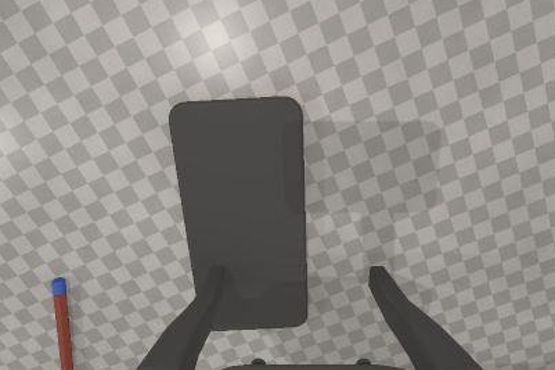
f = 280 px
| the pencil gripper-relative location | Left by 14.8 cm / down by 4.2 cm / forward by 0.4 cm |
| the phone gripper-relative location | Left by 2.9 cm / up by 4.3 cm / forward by 0.4 cm |
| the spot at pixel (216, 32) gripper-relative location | Left by 4.1 cm / up by 13.1 cm / forward by 1.2 cm |
